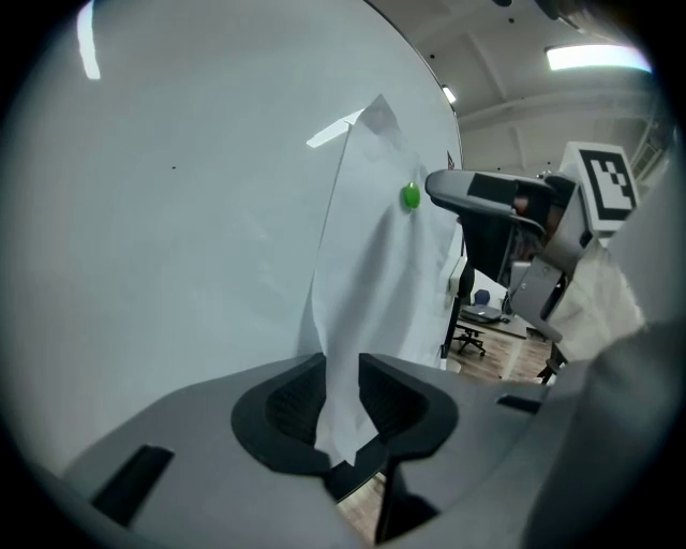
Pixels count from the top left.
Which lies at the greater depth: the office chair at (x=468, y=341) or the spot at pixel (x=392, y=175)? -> office chair at (x=468, y=341)
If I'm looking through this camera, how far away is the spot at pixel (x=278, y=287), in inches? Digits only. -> 3.6
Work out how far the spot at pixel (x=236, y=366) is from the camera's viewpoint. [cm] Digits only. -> 7.8
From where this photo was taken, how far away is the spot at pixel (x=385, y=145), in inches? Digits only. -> 5.2
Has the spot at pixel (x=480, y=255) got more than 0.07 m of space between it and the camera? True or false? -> True.
